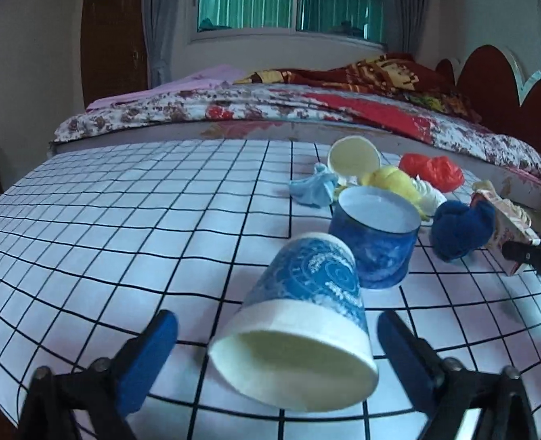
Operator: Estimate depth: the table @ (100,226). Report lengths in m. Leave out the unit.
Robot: 0.233
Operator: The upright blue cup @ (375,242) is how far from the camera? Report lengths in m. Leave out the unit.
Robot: 0.156
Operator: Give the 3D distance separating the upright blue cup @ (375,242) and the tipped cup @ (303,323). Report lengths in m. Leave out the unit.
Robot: 0.102
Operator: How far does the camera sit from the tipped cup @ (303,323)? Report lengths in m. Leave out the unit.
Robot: 0.076
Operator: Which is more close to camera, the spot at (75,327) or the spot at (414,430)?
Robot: spot at (414,430)
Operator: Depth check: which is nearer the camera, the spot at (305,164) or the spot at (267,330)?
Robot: spot at (267,330)
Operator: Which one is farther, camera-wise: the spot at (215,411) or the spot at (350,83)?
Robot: spot at (350,83)
